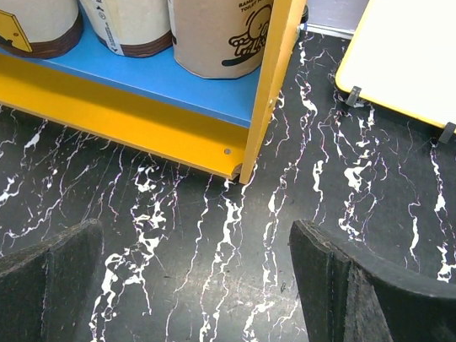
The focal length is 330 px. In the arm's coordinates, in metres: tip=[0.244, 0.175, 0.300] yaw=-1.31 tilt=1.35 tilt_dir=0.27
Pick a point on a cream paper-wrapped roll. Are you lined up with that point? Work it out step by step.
Cream paper-wrapped roll: pixel (32, 19)
Going straight down, the gripper lands at: (208, 306)
Gap right in the picture ~ -0.166 m
Gap up in the picture ~ 0.238 m
Picture right, in the arm's axes = (cos(yaw), sin(yaw)) = (cos(-1.31), sin(-1.31)) = (0.258, -0.966)
Picture up, in the arm's axes = (-sin(yaw), cos(yaw)) = (0.966, 0.258)
Move = gap right * picture right + gap up * picture up = -0.166 * (0.258, -0.966) + 0.238 * (0.966, 0.258) = (0.187, 0.222) m
Goal = tip + move = (0.244, 0.175) + (0.187, 0.222) = (0.431, 0.397) m
Distance to move = sqrt(0.187**2 + 0.222**2) = 0.290 m
Lined up (within 0.02 m)? 0.290 >= 0.02, so no
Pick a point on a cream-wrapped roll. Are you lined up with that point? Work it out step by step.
Cream-wrapped roll: pixel (219, 19)
Going straight down, the gripper lands at: (208, 306)
Gap right in the picture ~ 0.015 m
Gap up in the picture ~ 0.211 m
Picture right, in the arm's axes = (cos(yaw), sin(yaw)) = (cos(-1.31), sin(-1.31)) = (0.258, -0.966)
Picture up, in the arm's axes = (-sin(yaw), cos(yaw)) = (0.966, 0.258)
Move = gap right * picture right + gap up * picture up = 0.015 * (0.258, -0.966) + 0.211 * (0.966, 0.258) = (0.208, 0.040) m
Goal = tip + move = (0.244, 0.175) + (0.208, 0.040) = (0.452, 0.215) m
Distance to move = sqrt(0.208**2 + 0.040**2) = 0.212 m
Lined up (within 0.02 m)? 0.212 >= 0.02, so no
